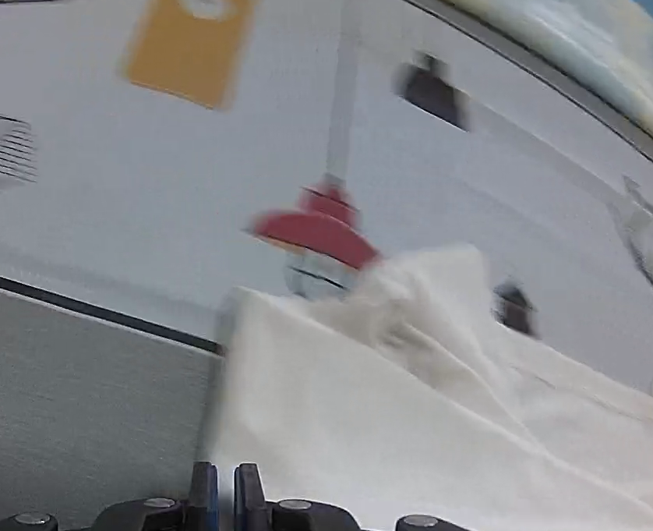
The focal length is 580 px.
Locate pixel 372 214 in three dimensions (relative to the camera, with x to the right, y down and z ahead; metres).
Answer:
(0.025, -0.027, 0.304)

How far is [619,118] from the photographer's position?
52.2cm

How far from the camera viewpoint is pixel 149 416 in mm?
211

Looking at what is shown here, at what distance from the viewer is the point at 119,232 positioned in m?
0.234

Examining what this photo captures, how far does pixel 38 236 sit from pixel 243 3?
0.197m

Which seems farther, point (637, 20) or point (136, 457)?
point (637, 20)

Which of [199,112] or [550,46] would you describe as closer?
[199,112]

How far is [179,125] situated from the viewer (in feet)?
0.885

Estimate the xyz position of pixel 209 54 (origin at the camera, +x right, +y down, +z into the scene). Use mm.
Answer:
(-60, -116, 297)

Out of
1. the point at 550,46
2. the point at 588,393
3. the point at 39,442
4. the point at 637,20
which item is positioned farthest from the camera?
the point at 637,20

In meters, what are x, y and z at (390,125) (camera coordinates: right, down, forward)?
(0.040, -0.083, 0.340)

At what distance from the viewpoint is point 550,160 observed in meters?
0.417

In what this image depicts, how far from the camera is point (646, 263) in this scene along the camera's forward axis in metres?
0.439

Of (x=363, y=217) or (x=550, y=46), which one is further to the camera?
(x=550, y=46)

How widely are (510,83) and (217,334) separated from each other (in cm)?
32.7

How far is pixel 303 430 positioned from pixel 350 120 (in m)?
0.186

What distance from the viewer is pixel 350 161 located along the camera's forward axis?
313mm

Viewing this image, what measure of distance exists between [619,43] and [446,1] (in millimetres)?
300

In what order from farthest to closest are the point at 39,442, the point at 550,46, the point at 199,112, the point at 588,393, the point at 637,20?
1. the point at 637,20
2. the point at 550,46
3. the point at 588,393
4. the point at 199,112
5. the point at 39,442

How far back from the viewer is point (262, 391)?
0.211m

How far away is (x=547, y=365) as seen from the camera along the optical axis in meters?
0.319

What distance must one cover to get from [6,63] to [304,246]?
171 mm

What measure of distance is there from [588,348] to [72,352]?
0.308 meters
